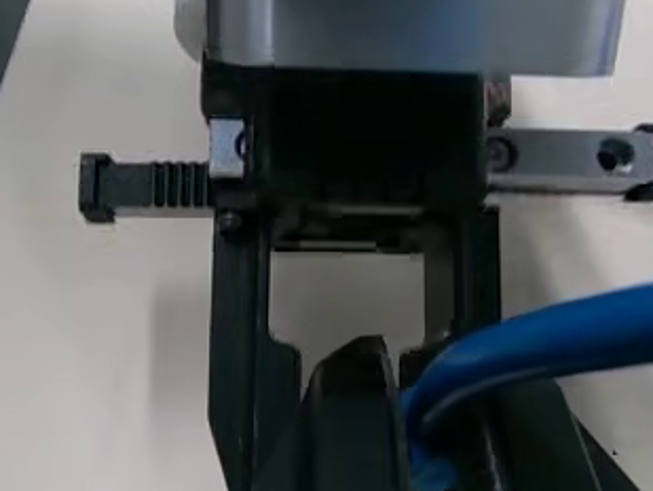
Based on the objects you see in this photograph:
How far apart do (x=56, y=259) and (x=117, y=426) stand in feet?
0.172

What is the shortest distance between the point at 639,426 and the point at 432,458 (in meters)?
0.105

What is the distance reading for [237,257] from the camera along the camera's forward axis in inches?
5.27

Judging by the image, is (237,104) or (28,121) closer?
(237,104)

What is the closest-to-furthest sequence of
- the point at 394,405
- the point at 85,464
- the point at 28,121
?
1. the point at 394,405
2. the point at 85,464
3. the point at 28,121

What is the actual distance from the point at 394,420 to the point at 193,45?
9.1cm

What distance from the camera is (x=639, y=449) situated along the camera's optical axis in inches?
6.57

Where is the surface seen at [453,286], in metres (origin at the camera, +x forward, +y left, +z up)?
(0.133, -0.020, -0.007)

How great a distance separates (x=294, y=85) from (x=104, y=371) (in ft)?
0.293

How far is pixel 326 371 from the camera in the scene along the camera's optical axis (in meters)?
0.080

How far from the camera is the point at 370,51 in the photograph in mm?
89

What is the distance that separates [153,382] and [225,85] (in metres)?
0.078

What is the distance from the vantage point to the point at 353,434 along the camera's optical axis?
71 mm

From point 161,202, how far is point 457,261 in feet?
0.173

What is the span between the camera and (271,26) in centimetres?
8.8

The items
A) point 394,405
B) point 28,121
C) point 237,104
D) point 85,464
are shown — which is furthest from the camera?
point 28,121

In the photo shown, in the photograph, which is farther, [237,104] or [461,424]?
[237,104]

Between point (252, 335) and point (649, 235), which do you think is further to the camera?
point (649, 235)

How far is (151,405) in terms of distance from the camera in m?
0.176

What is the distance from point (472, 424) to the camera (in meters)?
0.075

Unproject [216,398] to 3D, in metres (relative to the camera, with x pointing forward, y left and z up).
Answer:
(0.131, 0.017, -0.025)

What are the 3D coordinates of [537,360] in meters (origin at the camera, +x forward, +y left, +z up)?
(0.065, -0.017, -0.009)

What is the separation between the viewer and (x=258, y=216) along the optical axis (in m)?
0.133
